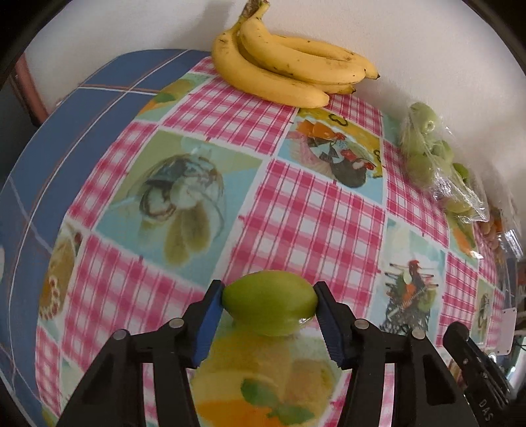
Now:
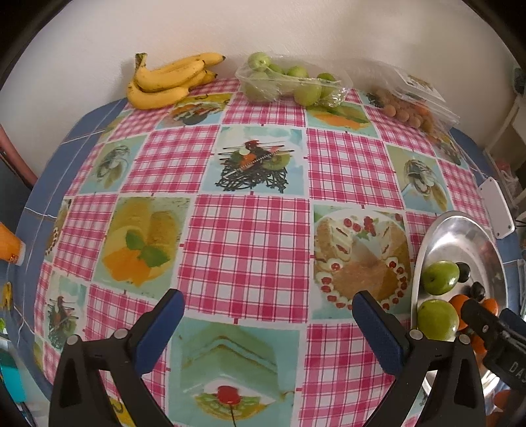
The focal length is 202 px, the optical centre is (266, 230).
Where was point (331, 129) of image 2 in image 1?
[459, 256]
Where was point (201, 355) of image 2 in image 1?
out of view
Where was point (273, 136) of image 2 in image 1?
[429, 258]
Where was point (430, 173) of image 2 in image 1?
[488, 306]
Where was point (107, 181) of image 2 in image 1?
[173, 243]
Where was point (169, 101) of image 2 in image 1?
[294, 102]
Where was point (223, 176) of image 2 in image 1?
[387, 316]
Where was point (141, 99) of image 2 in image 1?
[244, 73]
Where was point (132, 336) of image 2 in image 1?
on the gripper
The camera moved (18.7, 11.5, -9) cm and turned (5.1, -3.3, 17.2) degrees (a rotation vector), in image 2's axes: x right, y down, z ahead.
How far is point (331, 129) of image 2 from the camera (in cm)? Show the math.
Same point in image 1: (459, 256)
Lens distortion: too large to triangulate
Estimated depth ≈ 25.7 cm
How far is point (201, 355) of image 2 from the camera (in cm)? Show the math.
Same point in image 1: out of view, so can't triangulate
Estimated depth ≈ 14.5 cm
